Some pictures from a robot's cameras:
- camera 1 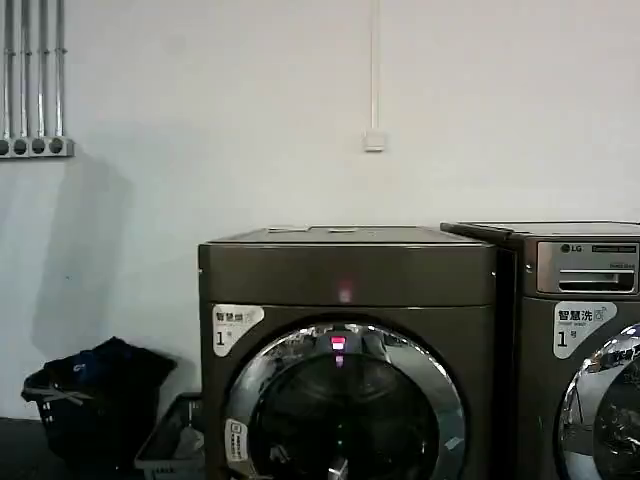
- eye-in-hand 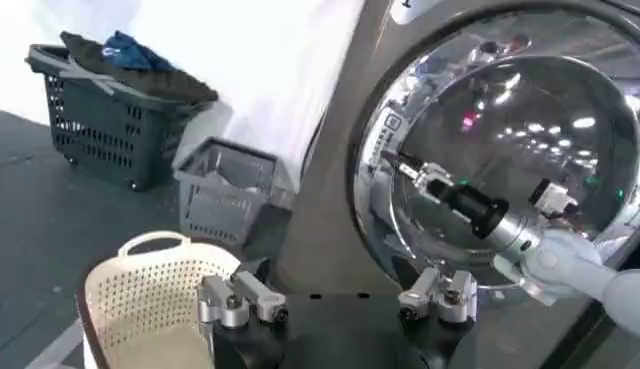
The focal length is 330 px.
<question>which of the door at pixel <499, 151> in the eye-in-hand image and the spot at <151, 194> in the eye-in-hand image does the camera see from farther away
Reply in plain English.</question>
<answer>Probably the spot at <151, 194> in the eye-in-hand image.</answer>
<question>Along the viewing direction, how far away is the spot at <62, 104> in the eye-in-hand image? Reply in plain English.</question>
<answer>I'd say 1039 millimetres.</answer>
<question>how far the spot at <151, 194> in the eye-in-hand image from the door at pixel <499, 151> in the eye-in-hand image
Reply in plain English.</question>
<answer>~1072 millimetres</answer>
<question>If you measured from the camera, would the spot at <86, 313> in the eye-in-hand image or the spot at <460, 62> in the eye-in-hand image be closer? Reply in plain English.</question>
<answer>The spot at <86, 313> in the eye-in-hand image.</answer>
